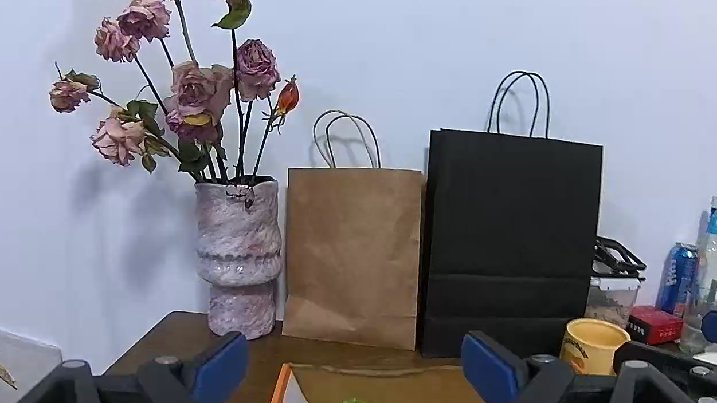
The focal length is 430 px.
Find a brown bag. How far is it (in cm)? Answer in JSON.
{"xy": [353, 224], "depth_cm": 63.8}
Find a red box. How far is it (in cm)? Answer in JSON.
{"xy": [649, 324], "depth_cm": 60.5}
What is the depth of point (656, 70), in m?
0.61
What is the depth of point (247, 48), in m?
0.47
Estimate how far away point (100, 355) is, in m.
0.79
